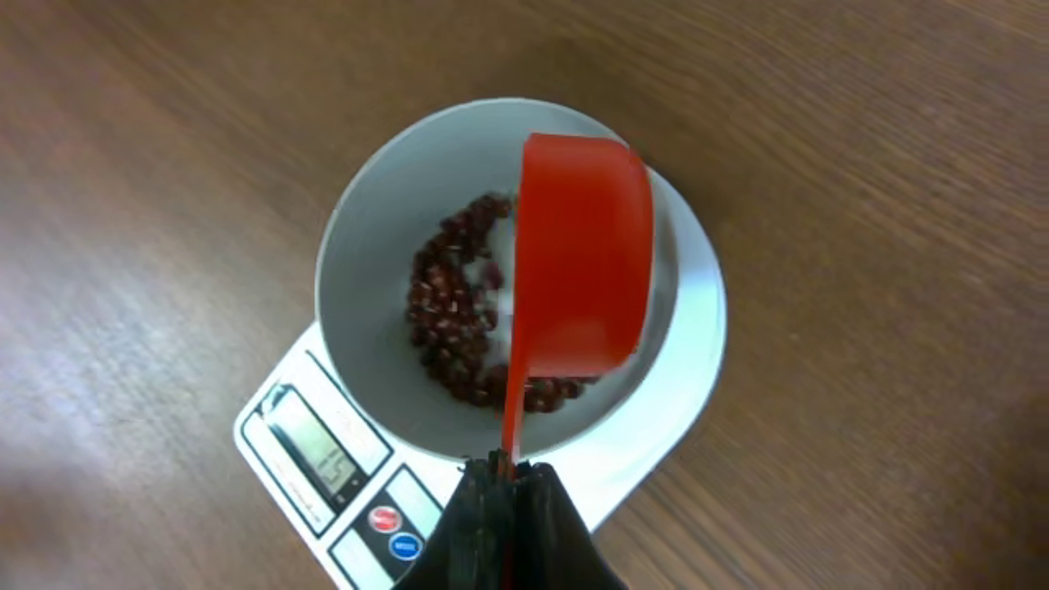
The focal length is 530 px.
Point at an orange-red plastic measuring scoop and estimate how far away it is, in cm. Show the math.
Location: (584, 205)
Opposite edges: (513, 298), (647, 307)
Span in pixels = √((647 − 513)² + (307 − 298)²) = 134 px
Real span ≈ 2.7 cm
Depth = focal length × real span ÷ span in pixels = 530 × 2.7 ÷ 134 = 10.7 cm
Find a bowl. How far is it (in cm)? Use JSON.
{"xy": [449, 161], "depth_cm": 20.3}
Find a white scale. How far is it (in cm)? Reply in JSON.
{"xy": [363, 490], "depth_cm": 23.3}
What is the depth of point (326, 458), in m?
0.240
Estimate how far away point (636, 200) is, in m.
0.108
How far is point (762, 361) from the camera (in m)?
0.225
